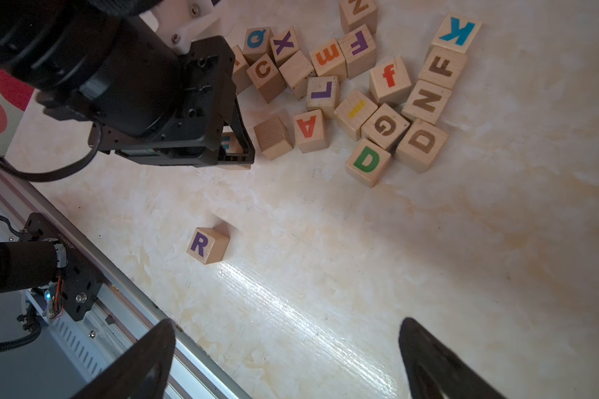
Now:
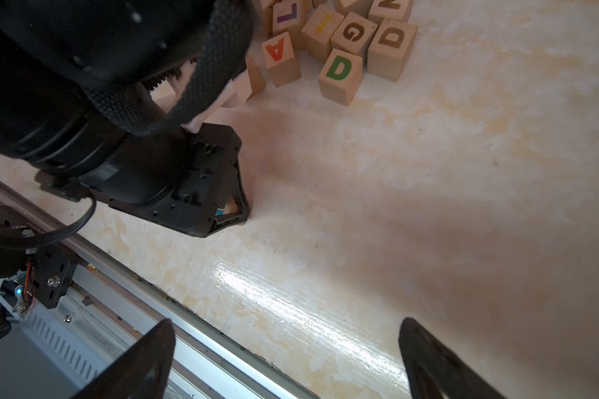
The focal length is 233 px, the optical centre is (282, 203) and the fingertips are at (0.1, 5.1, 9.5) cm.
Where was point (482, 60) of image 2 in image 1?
[509, 170]
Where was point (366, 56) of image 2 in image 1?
[394, 153]
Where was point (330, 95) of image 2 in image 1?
[355, 176]
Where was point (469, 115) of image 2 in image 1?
[489, 224]
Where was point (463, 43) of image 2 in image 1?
[493, 148]
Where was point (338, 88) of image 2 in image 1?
[364, 178]
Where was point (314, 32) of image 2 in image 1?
[346, 116]
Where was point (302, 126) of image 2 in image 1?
[324, 197]
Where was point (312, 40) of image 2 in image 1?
[343, 123]
